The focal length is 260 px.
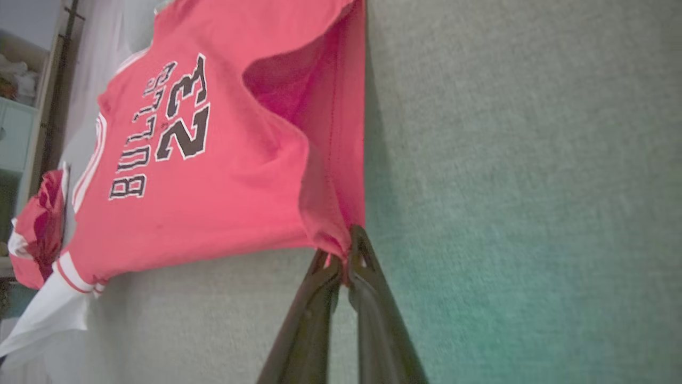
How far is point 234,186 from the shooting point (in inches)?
6.60

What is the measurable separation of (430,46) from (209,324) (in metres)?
0.25

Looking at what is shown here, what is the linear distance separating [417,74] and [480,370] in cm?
15.3

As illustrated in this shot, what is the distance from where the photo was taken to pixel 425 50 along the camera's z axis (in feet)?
0.47

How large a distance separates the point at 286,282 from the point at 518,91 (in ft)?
0.54

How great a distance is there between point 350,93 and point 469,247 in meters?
0.11

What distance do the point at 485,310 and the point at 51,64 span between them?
117.50 inches

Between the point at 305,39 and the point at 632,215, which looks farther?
the point at 305,39

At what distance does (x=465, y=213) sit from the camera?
0.414 feet

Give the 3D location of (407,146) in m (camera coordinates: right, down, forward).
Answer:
(0.036, -0.036, 0.142)

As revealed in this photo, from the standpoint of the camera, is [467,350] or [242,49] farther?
[242,49]

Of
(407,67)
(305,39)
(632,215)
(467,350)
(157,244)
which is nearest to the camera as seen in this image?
(632,215)

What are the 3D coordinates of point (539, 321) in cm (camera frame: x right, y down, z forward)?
(8.5, 4.7, 11.0)

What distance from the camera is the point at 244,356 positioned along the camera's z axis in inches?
7.42

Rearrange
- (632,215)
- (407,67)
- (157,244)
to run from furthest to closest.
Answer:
1. (157,244)
2. (407,67)
3. (632,215)

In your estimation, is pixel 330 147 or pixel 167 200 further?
pixel 167 200

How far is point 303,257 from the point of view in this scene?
0.544ft

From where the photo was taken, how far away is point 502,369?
0.12 metres

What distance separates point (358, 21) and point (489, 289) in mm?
170

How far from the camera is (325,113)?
16.4 centimetres

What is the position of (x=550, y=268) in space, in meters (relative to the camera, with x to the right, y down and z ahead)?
(0.089, 0.024, 0.109)

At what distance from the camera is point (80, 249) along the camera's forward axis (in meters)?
0.25

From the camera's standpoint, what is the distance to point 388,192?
0.14 m
